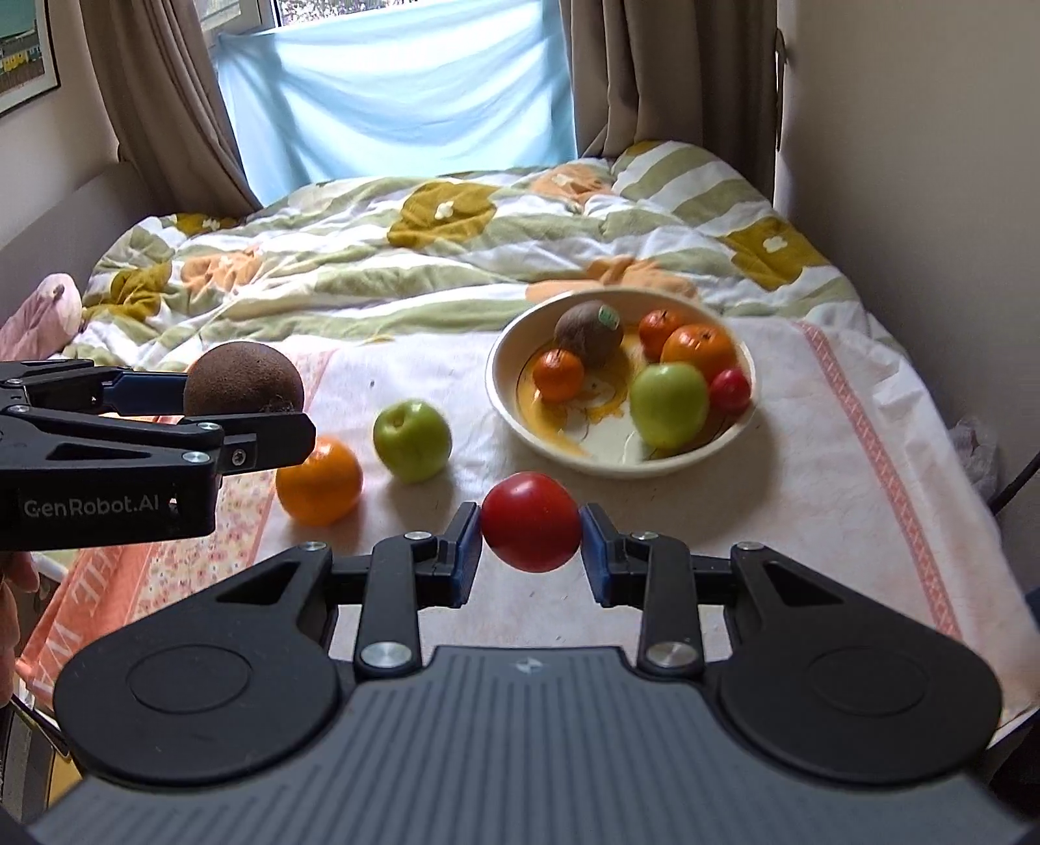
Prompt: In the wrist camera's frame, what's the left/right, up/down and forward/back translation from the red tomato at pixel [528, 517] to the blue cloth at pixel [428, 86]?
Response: 0.305m left / 1.011m up / 1.138m forward

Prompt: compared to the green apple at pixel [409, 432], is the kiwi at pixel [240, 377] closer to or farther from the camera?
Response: Closer

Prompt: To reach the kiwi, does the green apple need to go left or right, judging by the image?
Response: Left

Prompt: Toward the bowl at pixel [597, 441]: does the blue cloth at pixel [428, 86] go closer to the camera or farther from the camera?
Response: Closer

